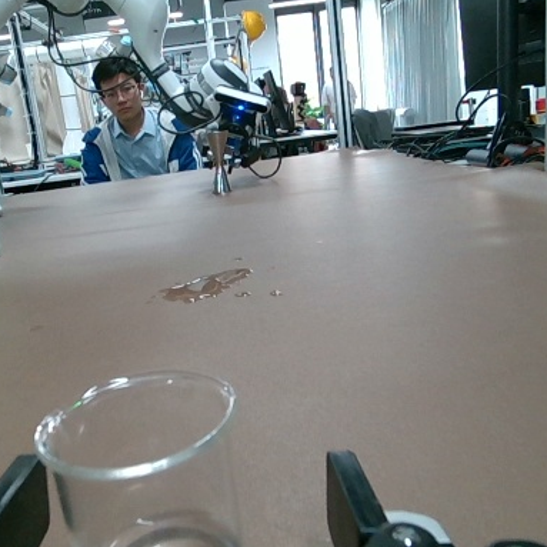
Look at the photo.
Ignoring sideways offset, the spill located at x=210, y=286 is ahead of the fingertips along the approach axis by 30 centimetres.
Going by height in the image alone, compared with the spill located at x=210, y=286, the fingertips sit lower.
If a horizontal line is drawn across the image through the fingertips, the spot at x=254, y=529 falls below it.
